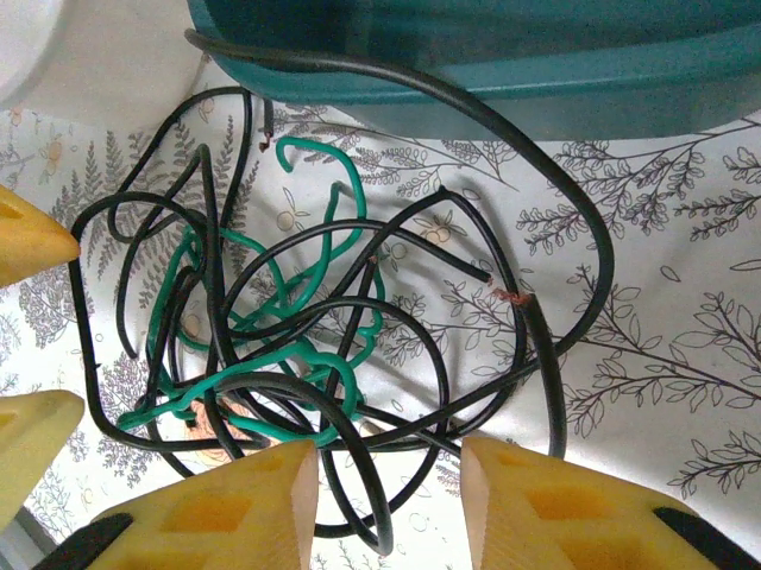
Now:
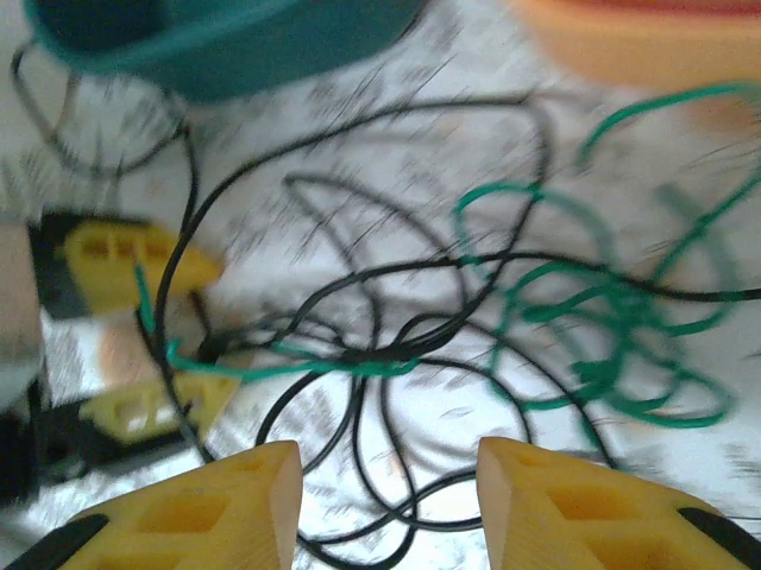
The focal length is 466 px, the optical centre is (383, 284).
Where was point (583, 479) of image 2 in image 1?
on the gripper
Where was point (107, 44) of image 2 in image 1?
[285, 29]
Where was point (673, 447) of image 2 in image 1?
out of view
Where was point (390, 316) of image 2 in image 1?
hidden
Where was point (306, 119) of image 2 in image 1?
[546, 189]
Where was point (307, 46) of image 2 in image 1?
[635, 110]
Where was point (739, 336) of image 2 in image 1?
out of view
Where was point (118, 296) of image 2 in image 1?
hidden
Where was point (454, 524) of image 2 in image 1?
out of view
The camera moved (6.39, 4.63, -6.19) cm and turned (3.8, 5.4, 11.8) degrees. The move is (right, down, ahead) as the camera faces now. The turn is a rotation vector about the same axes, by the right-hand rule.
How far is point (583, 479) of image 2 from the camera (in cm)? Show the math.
Match in image 1: it moves with the camera, so can't triangulate
Depth by eye ≈ 7.2 cm
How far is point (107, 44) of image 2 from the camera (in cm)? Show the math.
Match in image 1: (285, 29)
Lens distortion: small
Corrected for the turn = (285, 29) rotated by (-3.8, -5.4, -11.8) degrees = (195, 90)
Disparity in x = 195 - 107 = 88 px
Pixels from centre = 195 - 383 = -188 px
Depth = (focal length × move right - pixels from centre × move ahead) / disparity = (466 × 6.39 - (-188) × (-6.19)) / 88 = (2977.74 - 1163.72) / 88 = 1814.02 / 88 = 20.6 cm
